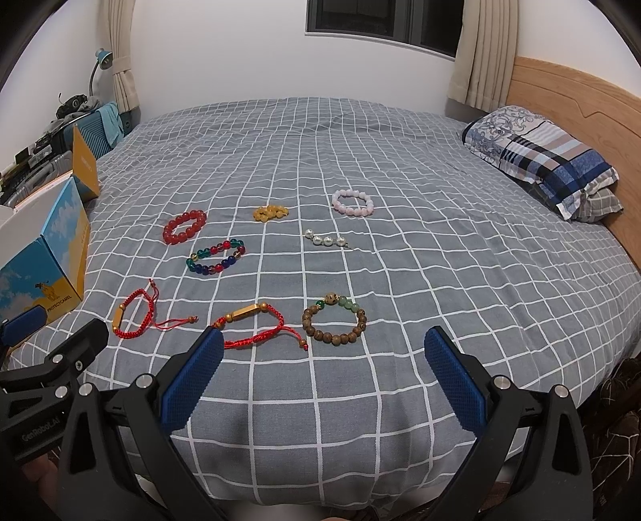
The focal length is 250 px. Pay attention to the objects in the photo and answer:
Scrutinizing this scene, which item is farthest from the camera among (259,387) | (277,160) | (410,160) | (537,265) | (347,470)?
(410,160)

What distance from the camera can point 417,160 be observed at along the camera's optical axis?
0.640m

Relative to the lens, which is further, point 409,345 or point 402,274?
point 402,274

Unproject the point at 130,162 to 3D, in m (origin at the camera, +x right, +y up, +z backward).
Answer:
(-0.694, 0.350, -0.610)

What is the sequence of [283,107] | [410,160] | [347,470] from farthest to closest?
[283,107] > [410,160] > [347,470]

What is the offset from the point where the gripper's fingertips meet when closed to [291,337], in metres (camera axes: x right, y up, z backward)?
(-0.033, -0.030, -0.077)

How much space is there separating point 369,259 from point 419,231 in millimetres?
109

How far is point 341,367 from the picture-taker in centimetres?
18.8

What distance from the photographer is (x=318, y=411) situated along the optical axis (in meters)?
0.158

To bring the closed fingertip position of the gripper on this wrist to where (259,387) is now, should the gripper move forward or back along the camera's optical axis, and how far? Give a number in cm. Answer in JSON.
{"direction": "forward", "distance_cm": 3.9}

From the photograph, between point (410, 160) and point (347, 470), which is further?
point (410, 160)

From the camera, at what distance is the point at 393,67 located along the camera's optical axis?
3.014ft

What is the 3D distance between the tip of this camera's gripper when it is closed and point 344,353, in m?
0.082

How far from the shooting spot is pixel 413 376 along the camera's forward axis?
0.190 meters

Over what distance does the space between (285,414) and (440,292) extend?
0.691 ft

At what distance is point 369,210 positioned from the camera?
0.376 meters

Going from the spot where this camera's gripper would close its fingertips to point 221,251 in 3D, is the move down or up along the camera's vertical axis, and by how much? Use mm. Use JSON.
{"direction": "up", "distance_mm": 50}

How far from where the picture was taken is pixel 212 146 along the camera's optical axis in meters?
0.673

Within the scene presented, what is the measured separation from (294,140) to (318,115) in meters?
0.269

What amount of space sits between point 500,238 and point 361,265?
0.270 metres

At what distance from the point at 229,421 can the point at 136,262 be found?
25.5 centimetres

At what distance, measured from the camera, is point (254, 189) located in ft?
1.363

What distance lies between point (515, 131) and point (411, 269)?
0.816m

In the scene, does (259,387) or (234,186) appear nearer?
(259,387)

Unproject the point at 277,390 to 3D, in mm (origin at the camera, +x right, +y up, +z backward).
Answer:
(-38, -99, -168)

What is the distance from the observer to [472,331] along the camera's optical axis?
0.721ft

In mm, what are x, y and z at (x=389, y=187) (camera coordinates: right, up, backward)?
(120, 143, -454)
